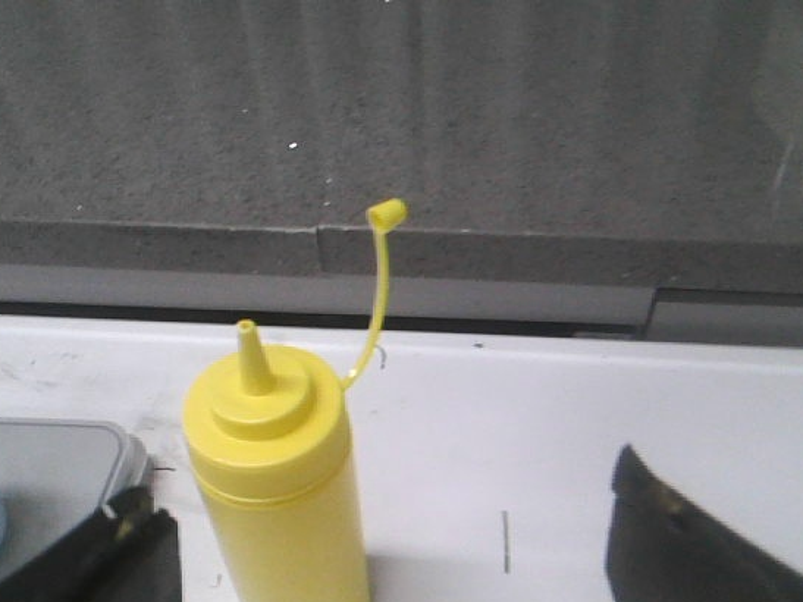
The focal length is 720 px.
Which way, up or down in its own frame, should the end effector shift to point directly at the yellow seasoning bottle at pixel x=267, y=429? It's down.
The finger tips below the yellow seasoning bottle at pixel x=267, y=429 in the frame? Yes.
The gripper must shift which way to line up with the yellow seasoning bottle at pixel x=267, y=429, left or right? From what I can see, left.
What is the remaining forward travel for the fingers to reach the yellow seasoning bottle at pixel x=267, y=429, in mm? About 123 mm along the axis.
